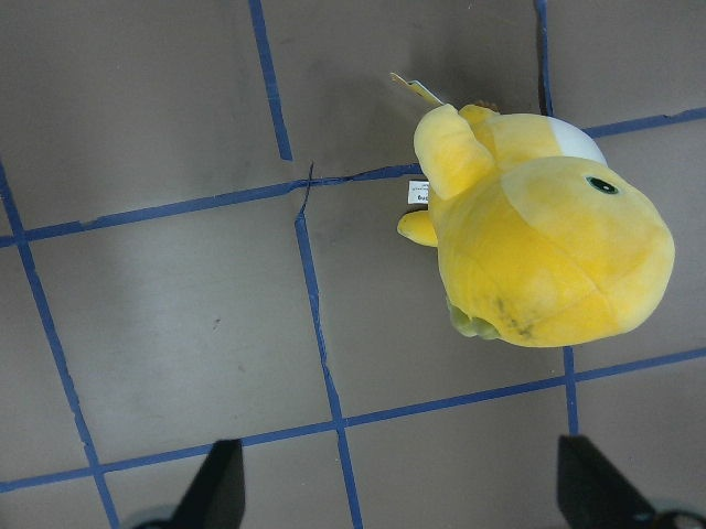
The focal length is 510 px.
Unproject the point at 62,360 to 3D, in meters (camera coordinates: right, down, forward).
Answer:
(-0.271, 0.088, 0.474)

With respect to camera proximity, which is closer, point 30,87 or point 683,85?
point 30,87

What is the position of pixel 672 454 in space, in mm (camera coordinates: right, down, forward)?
(336, 199, 538)

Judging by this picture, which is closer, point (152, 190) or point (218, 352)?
point (152, 190)

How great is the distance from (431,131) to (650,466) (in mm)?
449

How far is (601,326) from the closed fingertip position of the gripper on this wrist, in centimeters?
15.7

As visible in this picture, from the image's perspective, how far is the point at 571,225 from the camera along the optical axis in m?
0.257

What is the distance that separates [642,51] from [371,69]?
241mm

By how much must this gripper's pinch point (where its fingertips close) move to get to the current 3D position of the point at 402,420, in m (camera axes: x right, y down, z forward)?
(0.035, 0.096, 0.350)

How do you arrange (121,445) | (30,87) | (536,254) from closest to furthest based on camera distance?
(536,254) < (30,87) < (121,445)

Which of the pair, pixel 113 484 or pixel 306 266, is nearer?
pixel 306 266

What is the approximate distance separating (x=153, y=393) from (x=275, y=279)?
16.2 cm

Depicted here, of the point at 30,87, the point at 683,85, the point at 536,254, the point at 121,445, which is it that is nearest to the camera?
the point at 536,254

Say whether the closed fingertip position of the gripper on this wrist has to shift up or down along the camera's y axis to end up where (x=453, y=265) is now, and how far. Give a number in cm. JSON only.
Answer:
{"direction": "up", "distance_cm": 5.8}

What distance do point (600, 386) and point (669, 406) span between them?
8.0 cm

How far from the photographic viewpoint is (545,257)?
25.9 centimetres

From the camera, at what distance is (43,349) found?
47.1cm

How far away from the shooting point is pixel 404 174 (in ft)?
1.504

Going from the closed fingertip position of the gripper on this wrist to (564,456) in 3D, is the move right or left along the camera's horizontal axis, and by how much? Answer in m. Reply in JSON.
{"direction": "right", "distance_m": 0.045}

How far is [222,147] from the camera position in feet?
1.456

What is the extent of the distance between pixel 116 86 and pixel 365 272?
0.873ft

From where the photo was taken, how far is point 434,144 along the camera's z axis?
0.331m

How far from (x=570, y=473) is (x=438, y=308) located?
1.155 ft

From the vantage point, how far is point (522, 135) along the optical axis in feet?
1.159

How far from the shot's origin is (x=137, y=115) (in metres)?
0.434

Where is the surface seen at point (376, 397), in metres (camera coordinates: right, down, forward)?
(0.022, 0.129, 0.503)

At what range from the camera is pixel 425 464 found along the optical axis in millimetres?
522
